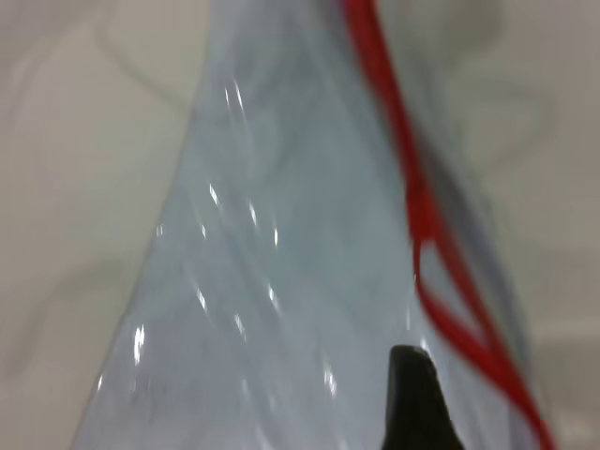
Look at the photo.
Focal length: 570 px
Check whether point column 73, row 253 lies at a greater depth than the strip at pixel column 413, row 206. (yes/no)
yes
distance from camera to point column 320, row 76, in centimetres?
approx. 28.9 centimetres
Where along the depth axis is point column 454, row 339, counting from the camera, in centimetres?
approx. 24.2 centimetres
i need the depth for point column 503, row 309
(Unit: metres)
approx. 0.238 metres
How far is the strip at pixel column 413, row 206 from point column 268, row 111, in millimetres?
approx. 92 millimetres
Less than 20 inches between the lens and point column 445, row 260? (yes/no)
yes
